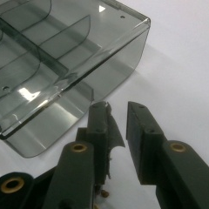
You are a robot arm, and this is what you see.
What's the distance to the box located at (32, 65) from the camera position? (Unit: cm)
about 17.2 cm
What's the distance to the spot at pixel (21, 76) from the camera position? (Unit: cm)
about 16.5 cm
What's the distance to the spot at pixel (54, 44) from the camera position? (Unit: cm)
about 17.4 cm
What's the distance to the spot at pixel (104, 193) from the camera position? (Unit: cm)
about 11.8 cm
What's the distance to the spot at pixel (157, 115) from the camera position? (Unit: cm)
about 15.2 cm
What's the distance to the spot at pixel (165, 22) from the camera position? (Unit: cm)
about 21.5 cm
